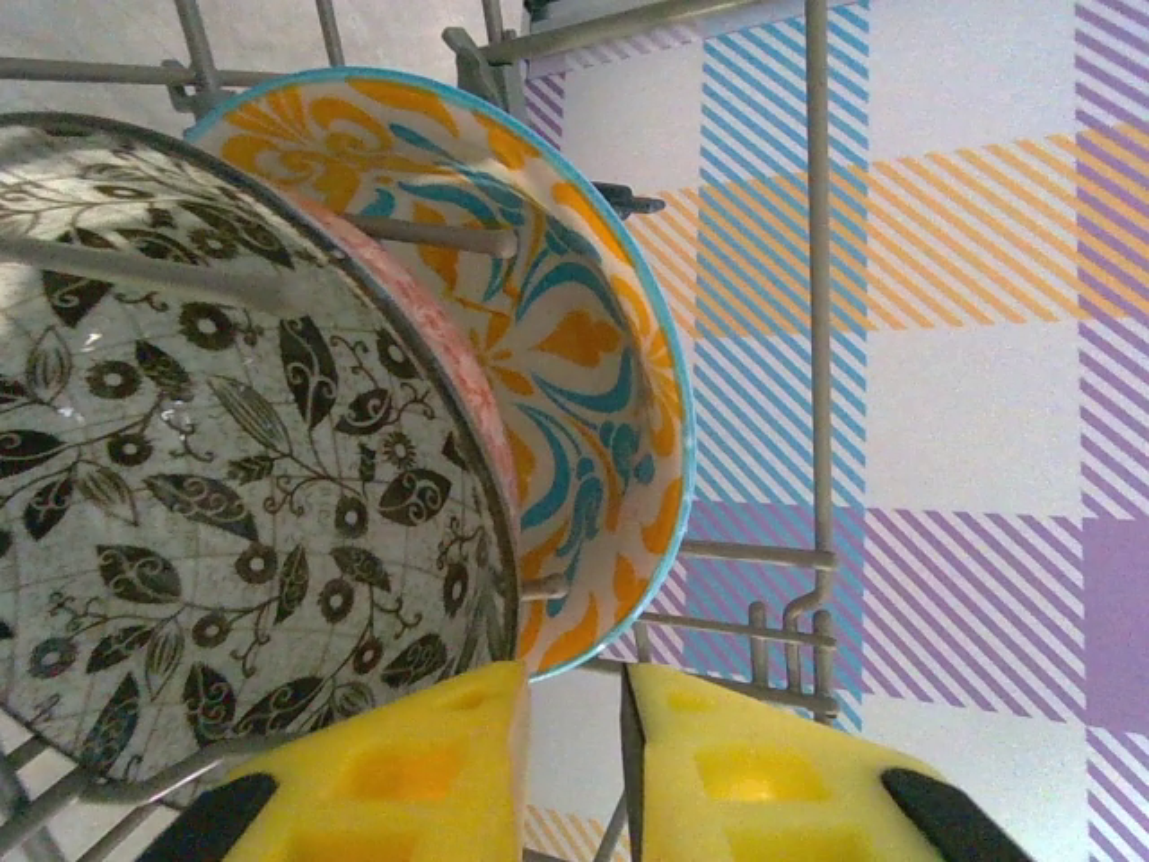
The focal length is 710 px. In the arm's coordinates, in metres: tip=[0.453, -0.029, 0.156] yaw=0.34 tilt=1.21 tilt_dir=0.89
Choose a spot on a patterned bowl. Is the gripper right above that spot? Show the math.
Patterned bowl: pixel (568, 324)
Spot straight below the gripper: (80, 629)
Offset right in the image: about 0.054 m
Offset up in the image: about 0.062 m
Image right, in the arm's axes = (cos(yaw), sin(yaw)) = (cos(0.34), sin(0.34)) = (0.943, 0.333)
Image up, in the arm's axes = (-sin(yaw), cos(yaw)) = (-0.333, 0.943)
Move = offset right * image right + offset up * image up = 0.054 * (0.943, 0.333) + 0.062 * (-0.333, 0.943) = (0.030, 0.076) m
Goal = tip + move = (0.453, -0.029) + (0.030, 0.076) = (0.483, 0.047) m
Distance to move = sqrt(0.030^2 + 0.076^2) = 0.082 m
Lined up (within 0.02 m)? 0.082 >= 0.02, so no
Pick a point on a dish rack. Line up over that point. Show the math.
Dish rack: pixel (489, 67)
Spot straight below the gripper: (80, 629)
Offset right in the image: about 0.066 m
Offset up in the image: about 0.134 m
Image right, in the arm's axes = (cos(yaw), sin(yaw)) = (cos(0.34), sin(0.34)) = (0.943, 0.333)
Image up, in the arm's axes = (-sin(yaw), cos(yaw)) = (-0.333, 0.943)
Move = offset right * image right + offset up * image up = 0.066 * (0.943, 0.333) + 0.134 * (-0.333, 0.943) = (0.018, 0.148) m
Goal = tip + move = (0.453, -0.029) + (0.018, 0.148) = (0.471, 0.119) m
Distance to move = sqrt(0.018^2 + 0.148^2) = 0.149 m
Lined up already (within 0.02 m)? 0.149 >= 0.02, so no
